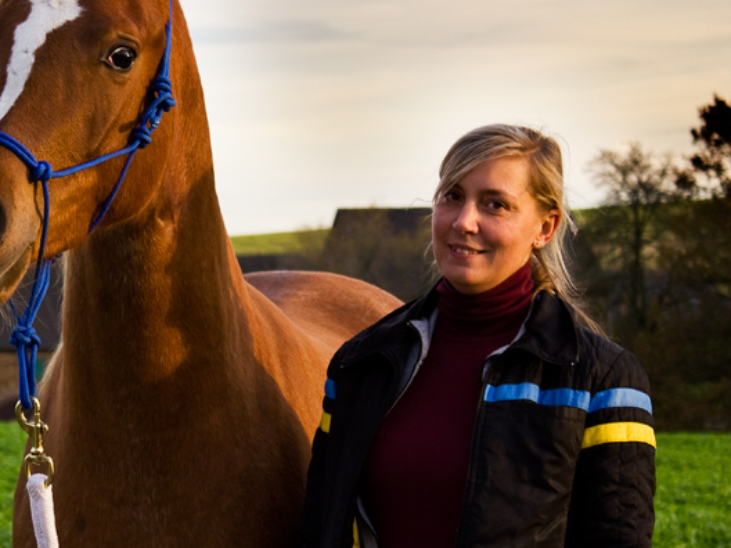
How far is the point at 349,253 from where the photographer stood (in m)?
31.8

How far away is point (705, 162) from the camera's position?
30.9 metres

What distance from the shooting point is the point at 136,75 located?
2.57 meters

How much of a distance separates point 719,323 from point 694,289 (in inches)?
62.1

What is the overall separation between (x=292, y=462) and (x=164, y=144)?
3.07 feet

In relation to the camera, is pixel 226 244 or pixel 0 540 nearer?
pixel 226 244

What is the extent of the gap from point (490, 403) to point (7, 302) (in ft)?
3.44

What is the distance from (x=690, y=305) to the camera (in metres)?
29.3

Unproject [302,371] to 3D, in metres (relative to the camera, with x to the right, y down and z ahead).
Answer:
(-0.19, 0.30, 3.48)

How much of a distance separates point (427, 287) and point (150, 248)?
709 mm

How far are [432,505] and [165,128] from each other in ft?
3.51

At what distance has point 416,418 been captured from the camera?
2496mm

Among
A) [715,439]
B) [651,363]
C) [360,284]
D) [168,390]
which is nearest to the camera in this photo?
[168,390]

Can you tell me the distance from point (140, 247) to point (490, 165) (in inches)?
33.9

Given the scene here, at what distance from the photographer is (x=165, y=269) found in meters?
2.78

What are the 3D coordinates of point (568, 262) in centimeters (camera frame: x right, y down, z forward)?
(51, -3, 299)

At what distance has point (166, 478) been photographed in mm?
2776

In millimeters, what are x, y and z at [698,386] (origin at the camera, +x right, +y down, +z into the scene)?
(7830, 2667, 28112)

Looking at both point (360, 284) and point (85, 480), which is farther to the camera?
point (360, 284)

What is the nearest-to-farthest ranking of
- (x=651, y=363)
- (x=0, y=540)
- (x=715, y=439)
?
(x=0, y=540), (x=715, y=439), (x=651, y=363)

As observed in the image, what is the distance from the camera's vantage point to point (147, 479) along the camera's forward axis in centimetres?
277

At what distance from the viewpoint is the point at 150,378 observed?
9.10ft

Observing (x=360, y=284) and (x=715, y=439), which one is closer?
(x=360, y=284)
